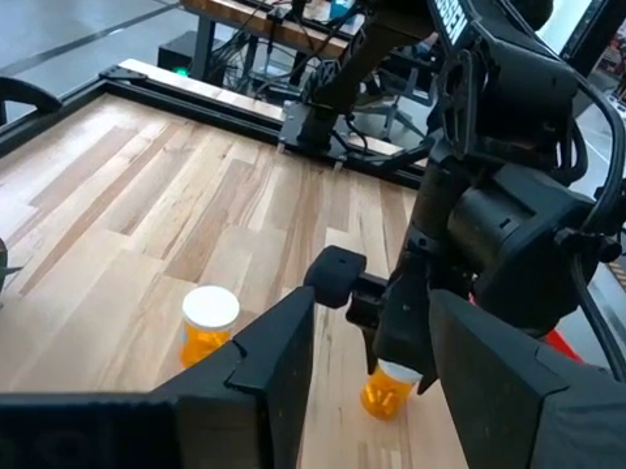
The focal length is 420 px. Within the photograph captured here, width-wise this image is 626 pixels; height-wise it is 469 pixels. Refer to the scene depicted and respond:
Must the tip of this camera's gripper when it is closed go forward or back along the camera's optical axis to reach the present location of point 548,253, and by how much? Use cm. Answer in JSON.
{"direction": "forward", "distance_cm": 8.7}

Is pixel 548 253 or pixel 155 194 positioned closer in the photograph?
pixel 548 253

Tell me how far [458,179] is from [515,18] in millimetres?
133

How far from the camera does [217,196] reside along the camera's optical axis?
59.3 cm

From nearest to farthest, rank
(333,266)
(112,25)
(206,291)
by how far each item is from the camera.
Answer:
(333,266)
(206,291)
(112,25)

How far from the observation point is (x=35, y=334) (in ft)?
1.189

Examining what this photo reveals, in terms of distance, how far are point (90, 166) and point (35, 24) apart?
11.213ft

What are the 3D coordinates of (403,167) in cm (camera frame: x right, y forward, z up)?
(17.2, 79.3, 12.7)

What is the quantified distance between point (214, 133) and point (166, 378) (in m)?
0.478

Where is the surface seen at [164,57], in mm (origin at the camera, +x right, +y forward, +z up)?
(-739, 2164, 886)

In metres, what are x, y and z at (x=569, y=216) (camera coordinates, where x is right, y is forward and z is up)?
(0.121, 0.192, 0.008)

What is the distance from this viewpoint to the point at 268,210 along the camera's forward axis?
60.0cm

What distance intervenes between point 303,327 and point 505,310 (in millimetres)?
159

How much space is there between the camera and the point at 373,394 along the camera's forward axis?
1.244ft

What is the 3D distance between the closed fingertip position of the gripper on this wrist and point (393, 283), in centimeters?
19.7

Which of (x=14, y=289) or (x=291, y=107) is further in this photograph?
(x=291, y=107)

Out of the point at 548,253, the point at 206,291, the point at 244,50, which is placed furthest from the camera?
the point at 244,50

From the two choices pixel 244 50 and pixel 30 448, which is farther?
pixel 244 50

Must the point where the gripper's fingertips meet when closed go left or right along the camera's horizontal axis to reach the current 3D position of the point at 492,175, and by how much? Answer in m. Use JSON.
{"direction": "right", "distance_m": 0.084}

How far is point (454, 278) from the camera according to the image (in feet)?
0.945

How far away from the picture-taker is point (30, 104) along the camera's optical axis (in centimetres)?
59.6

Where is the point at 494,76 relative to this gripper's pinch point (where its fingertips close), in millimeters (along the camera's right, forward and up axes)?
(86, 123, 109)

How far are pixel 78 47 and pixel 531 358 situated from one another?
12.072 ft

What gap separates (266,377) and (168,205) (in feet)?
1.702

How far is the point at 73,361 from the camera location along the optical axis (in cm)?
35.3

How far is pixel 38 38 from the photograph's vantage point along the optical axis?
2.974m

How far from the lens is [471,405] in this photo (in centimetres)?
7.9
